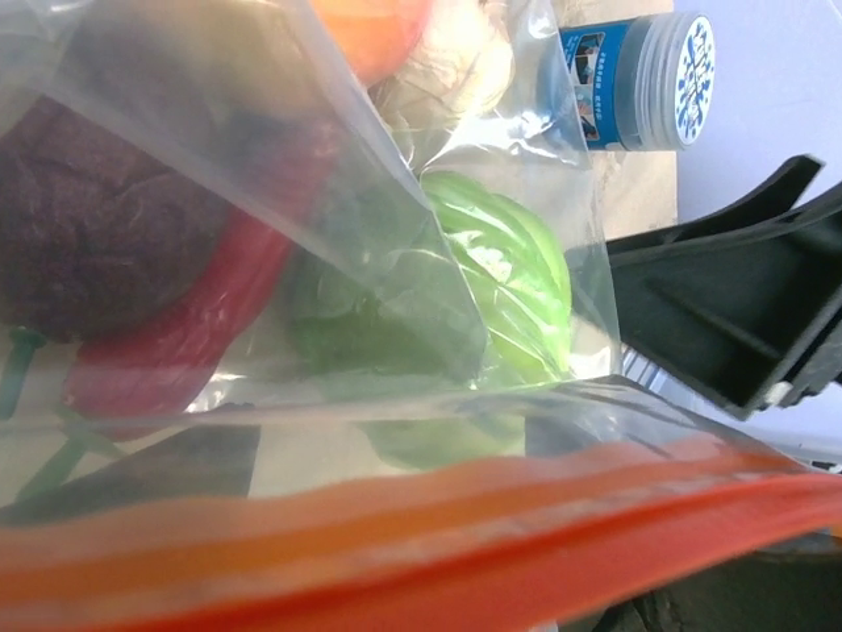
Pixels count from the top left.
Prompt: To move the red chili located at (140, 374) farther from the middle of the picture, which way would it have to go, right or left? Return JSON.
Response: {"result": "left"}

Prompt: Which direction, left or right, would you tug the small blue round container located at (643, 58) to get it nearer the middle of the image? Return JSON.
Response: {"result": "left"}

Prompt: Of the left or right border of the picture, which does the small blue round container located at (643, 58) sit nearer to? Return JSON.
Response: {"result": "right"}

